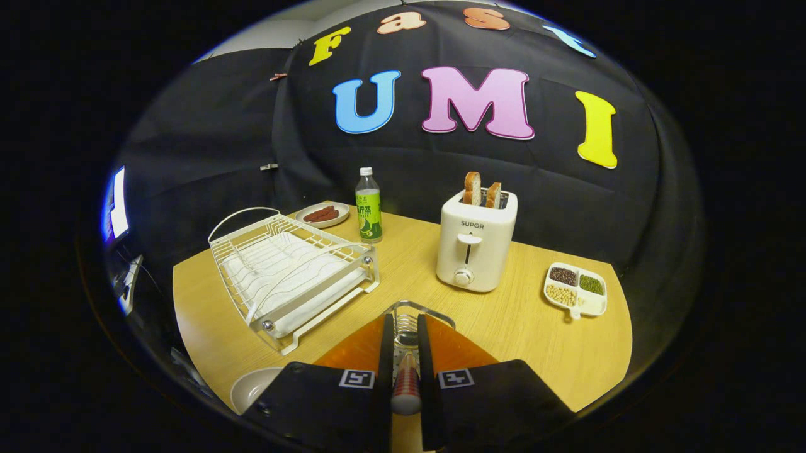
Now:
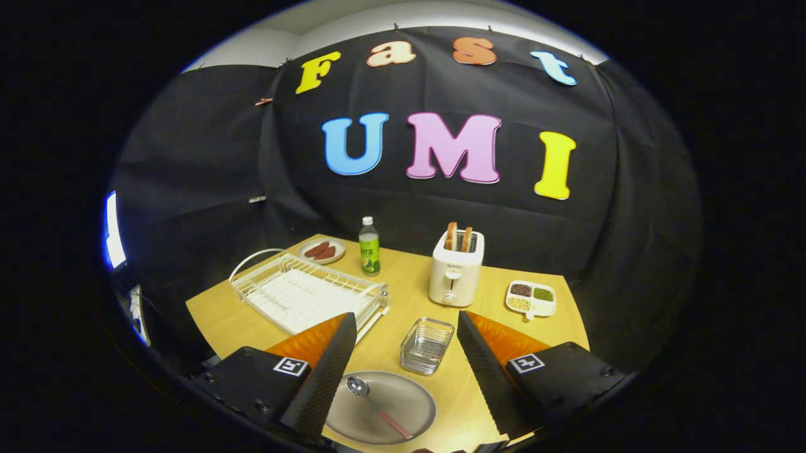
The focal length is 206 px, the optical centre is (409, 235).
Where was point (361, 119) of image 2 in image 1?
[372, 78]
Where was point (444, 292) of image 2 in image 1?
[456, 266]
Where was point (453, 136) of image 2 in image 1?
[475, 88]
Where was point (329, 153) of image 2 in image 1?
[339, 113]
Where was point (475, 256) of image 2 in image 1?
[504, 214]
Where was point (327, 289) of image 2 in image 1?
[310, 254]
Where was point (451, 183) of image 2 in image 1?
[476, 138]
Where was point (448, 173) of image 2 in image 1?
[472, 127]
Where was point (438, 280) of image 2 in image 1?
[448, 247]
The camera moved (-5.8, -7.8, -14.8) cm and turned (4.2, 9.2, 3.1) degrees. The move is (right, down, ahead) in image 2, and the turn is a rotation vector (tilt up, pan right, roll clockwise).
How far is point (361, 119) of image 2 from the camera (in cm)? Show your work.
Match in image 1: (372, 78)
Lens distortion: too large to triangulate
Depth ≈ 69.5 cm
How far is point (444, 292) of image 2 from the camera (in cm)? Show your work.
Match in image 1: (456, 266)
Lens distortion: too large to triangulate
Depth ≈ 48.2 cm
